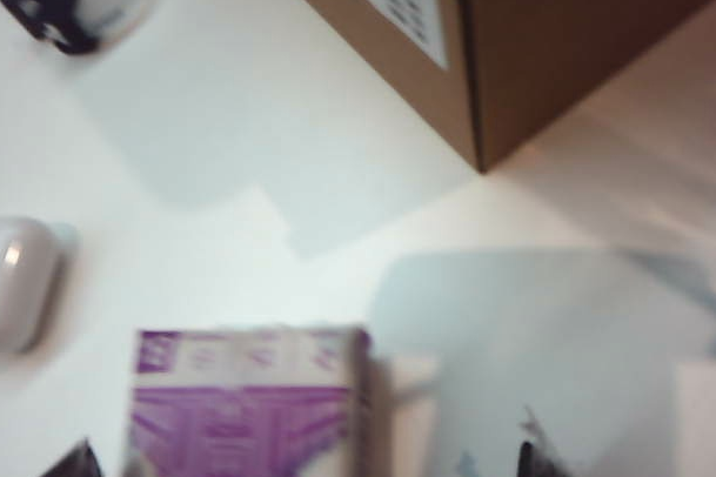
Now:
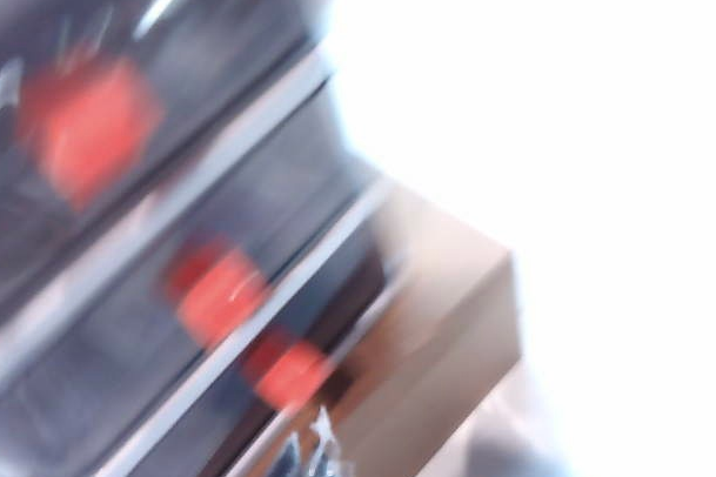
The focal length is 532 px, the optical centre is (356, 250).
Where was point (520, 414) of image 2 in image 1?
out of view
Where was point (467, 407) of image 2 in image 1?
out of view
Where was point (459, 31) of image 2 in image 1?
out of view
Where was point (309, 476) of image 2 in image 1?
on the gripper
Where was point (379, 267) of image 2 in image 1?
out of view
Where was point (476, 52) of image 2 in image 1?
out of view
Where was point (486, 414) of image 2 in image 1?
out of view
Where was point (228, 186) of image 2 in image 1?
out of view
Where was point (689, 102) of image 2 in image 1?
out of view
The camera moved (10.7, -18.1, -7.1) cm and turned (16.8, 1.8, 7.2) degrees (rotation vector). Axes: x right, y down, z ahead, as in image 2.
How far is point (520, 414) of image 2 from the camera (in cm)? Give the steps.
Match in image 1: out of view, so can't triangulate
Depth: about 26.5 cm
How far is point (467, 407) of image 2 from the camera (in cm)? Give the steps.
Match in image 1: out of view, so can't triangulate
Depth: about 26.2 cm
